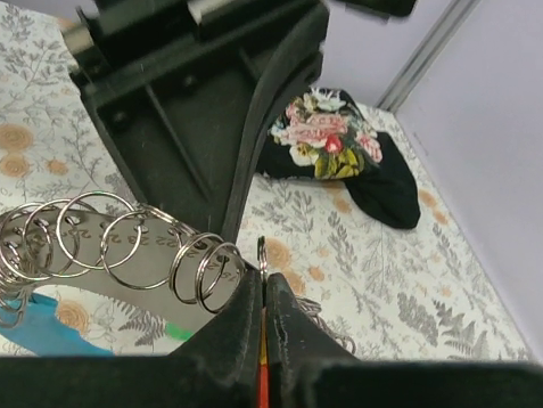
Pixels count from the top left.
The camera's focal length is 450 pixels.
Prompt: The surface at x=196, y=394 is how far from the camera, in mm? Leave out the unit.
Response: 36

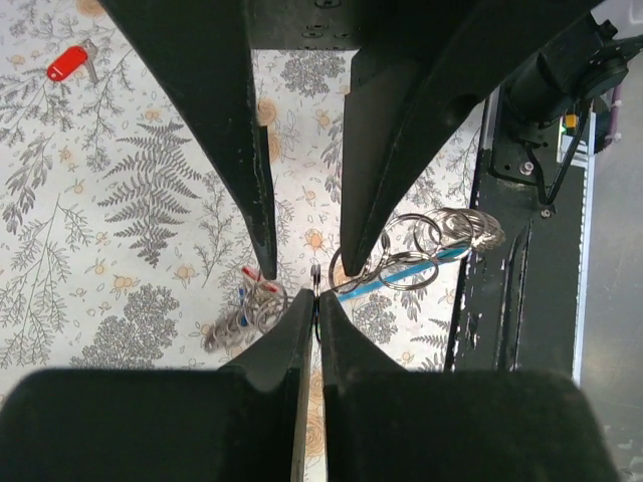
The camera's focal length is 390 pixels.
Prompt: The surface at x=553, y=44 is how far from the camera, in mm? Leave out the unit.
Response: 346

